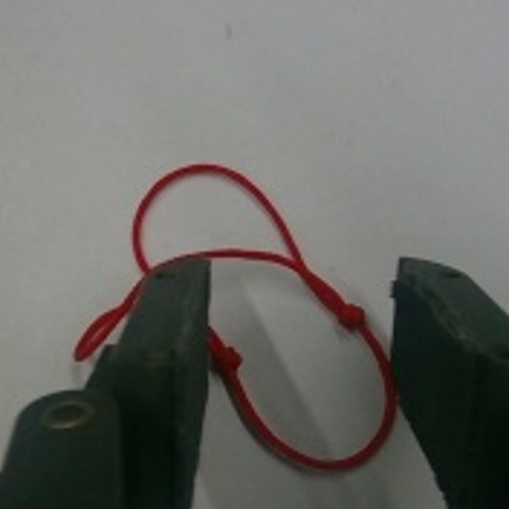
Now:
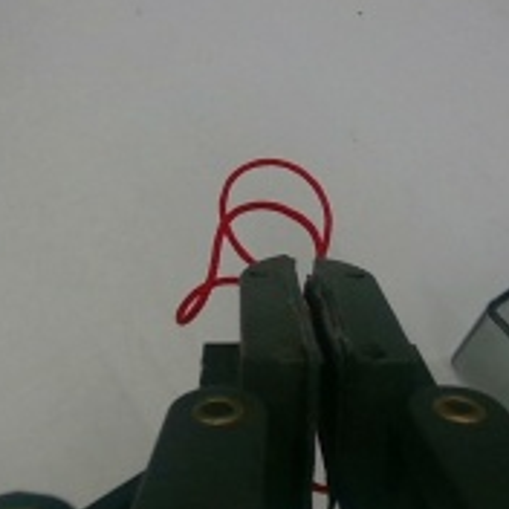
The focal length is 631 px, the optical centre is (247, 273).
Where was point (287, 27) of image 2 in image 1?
[495, 73]
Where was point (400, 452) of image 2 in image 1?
on the gripper
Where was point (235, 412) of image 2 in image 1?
on the gripper
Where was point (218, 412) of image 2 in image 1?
on the gripper
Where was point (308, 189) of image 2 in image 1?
out of view
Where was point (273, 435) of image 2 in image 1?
on the gripper
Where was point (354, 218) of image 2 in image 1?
out of view
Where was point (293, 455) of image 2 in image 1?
on the gripper
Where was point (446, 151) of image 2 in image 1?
out of view
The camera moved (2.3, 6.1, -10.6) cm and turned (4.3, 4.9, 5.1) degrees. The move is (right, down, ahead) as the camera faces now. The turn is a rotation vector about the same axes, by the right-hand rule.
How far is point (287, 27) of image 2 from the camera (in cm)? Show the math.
In image 1: (495, 73)
Lens distortion: small
Without the rotation = (495, 73) rotated by (-4.3, -4.9, -5.1) degrees = (415, 111)
Shift in x = 415 - 287 = 128 px
Pixels from centre = 415 - 247 = 168 px
Depth = (focal length × move right - pixels from centre × move ahead) / shift = (631 × 2.3 - 168 × (-10.6)) / 128 = (1451.3 - (-1780.8)) / 128 = 3232.1 / 128 = 25.3 cm
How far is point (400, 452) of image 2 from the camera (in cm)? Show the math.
In image 1: it moves with the camera, so can't triangulate
Estimated depth ≈ 7.4 cm
